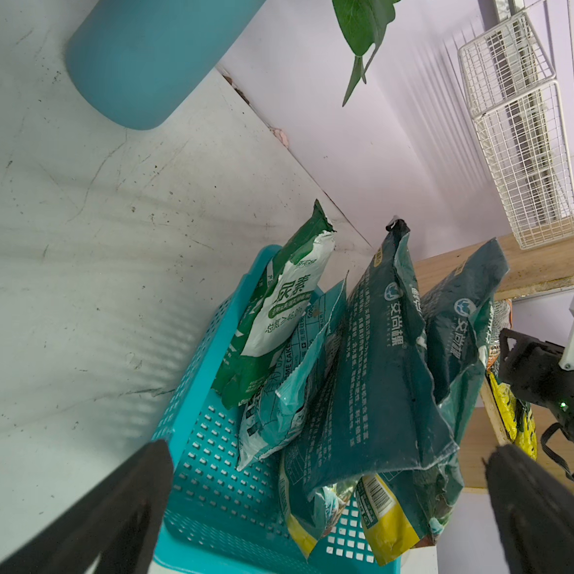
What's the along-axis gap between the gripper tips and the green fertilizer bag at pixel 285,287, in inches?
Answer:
7.2 inches
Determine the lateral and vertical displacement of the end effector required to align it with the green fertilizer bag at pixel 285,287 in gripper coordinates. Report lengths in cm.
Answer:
4.2 centimeters left, then 4.8 centimeters down
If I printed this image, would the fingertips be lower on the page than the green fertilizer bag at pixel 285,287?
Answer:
yes
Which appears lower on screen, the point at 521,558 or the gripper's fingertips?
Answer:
the point at 521,558
